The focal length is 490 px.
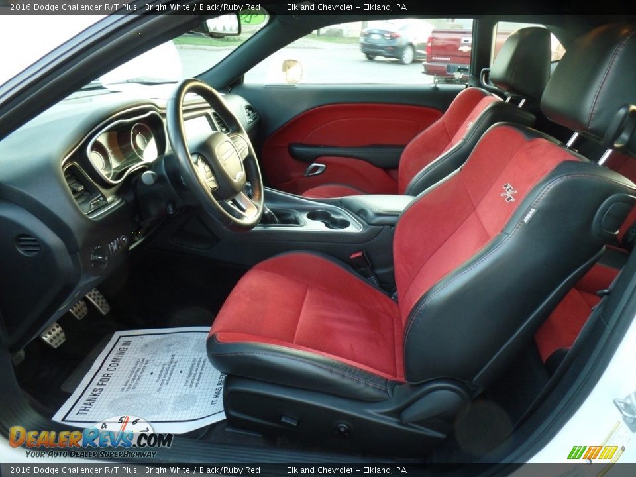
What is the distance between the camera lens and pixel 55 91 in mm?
905

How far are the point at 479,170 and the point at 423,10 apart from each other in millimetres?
1392

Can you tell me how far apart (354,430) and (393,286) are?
2.33ft

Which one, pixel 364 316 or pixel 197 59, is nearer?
pixel 364 316

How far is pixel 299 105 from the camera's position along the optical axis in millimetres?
2951

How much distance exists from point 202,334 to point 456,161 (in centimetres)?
122

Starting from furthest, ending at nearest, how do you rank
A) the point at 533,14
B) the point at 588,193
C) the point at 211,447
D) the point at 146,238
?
1. the point at 533,14
2. the point at 146,238
3. the point at 211,447
4. the point at 588,193

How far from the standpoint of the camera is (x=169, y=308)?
1922mm

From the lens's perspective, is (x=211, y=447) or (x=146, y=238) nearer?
(x=211, y=447)

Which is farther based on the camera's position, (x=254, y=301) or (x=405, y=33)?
(x=405, y=33)

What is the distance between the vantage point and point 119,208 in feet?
4.52

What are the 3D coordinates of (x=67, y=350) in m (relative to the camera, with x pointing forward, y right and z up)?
(1.65, -0.85, -0.38)

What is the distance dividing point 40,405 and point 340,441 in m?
0.85

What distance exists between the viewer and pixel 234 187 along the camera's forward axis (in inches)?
57.6

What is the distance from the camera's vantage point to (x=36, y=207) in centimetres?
111

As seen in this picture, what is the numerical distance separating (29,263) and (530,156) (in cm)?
119

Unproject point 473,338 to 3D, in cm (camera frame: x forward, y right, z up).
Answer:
(104, 33, -21)

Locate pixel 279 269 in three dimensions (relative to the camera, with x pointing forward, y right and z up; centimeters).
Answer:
(158, -13, -10)

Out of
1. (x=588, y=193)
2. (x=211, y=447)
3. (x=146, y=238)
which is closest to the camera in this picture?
(x=588, y=193)

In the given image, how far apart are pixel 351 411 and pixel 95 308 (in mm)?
1122

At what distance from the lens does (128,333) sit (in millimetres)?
1772

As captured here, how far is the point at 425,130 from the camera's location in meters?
2.51

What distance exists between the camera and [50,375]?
1553mm
